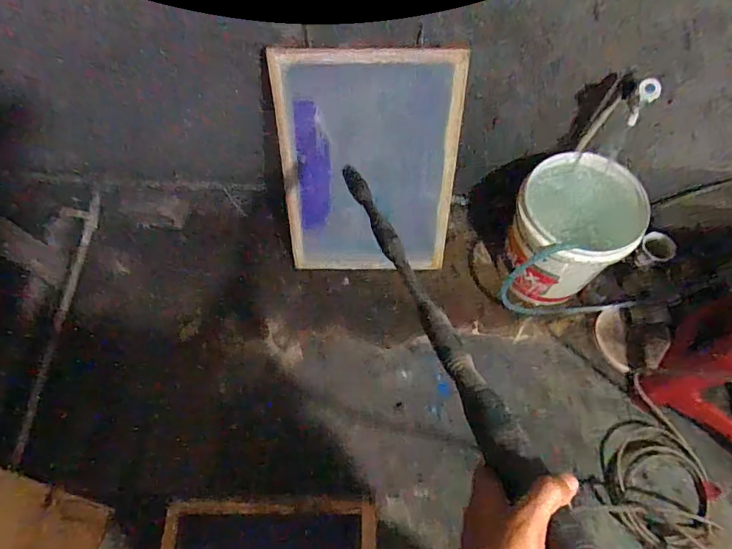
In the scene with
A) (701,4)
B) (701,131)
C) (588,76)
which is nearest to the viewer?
(701,4)

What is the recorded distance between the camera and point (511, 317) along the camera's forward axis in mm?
1461

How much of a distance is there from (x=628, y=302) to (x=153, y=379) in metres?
1.400

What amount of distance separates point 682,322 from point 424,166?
2.827 ft

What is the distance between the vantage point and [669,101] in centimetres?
120.7

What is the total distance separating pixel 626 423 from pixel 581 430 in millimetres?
115

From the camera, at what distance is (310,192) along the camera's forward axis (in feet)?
4.380

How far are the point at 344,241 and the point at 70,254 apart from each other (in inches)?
29.14

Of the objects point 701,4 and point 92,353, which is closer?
point 701,4

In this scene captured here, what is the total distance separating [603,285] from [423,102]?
0.780m

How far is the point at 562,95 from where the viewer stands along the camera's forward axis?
1.254m

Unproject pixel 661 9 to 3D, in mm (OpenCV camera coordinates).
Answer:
(646, -580, 1058)

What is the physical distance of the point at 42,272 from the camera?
4.085 feet

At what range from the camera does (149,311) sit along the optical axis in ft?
4.586

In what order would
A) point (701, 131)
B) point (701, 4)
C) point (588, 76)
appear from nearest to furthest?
point (701, 4)
point (588, 76)
point (701, 131)

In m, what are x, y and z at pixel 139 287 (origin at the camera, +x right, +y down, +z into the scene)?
(-0.646, 0.036, 1.378)

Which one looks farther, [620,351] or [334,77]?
[620,351]

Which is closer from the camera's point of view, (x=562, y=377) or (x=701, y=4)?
(x=701, y=4)

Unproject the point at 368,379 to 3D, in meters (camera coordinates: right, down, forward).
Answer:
(0.007, 0.309, 1.418)

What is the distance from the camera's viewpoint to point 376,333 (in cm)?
151.2

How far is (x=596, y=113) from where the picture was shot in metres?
1.217

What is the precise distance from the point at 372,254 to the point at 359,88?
1.597ft

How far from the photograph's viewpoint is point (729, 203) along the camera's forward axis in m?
1.358
